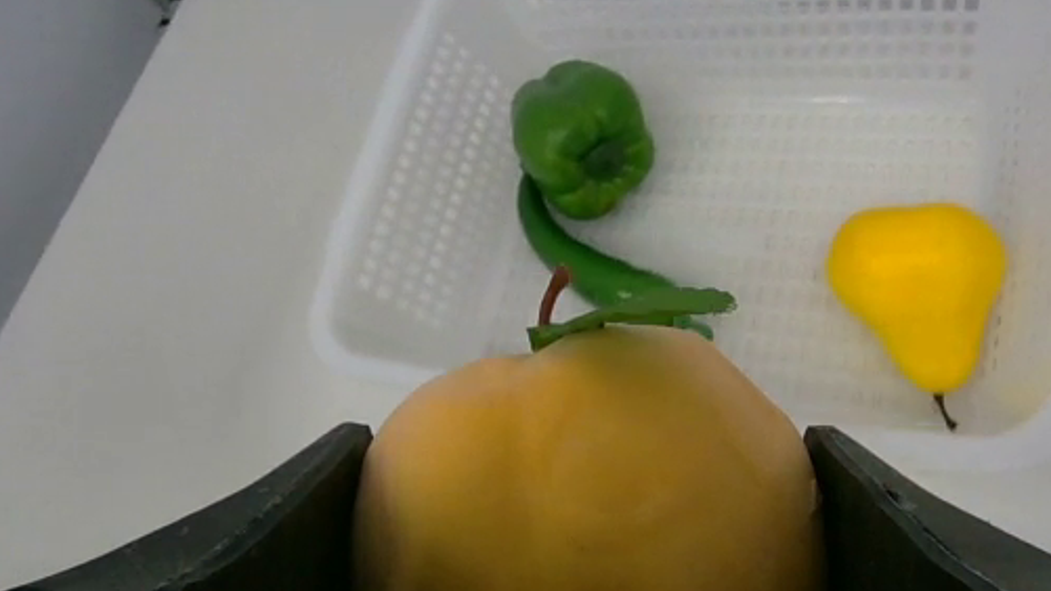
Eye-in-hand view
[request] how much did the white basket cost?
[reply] i can't tell the price of the basket from a photo.
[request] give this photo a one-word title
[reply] produce
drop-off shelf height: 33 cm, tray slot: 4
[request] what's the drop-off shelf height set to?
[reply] the drop-off shelf height is 33 cm.
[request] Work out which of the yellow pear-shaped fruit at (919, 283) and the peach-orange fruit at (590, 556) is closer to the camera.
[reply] The peach-orange fruit
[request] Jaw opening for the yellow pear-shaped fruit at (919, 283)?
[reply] 0.068 m
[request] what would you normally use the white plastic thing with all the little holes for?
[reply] it's normally used for holding or draining things like fruit and vegetables.
